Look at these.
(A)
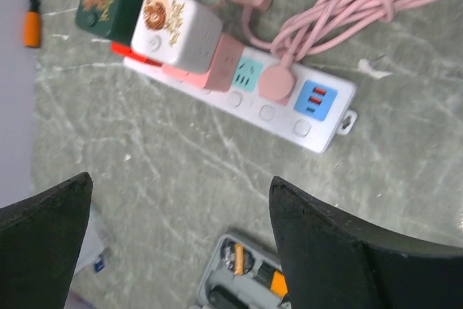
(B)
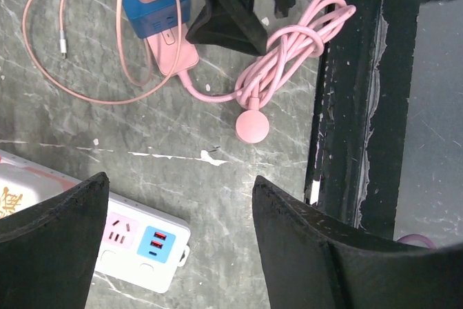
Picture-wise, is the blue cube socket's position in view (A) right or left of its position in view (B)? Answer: right
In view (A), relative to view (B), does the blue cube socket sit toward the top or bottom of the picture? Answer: top
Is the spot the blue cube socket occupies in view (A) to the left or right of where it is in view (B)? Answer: right
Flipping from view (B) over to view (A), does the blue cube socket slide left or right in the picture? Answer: right
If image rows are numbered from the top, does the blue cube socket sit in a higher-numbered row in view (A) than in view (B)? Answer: no
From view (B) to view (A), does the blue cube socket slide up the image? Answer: yes
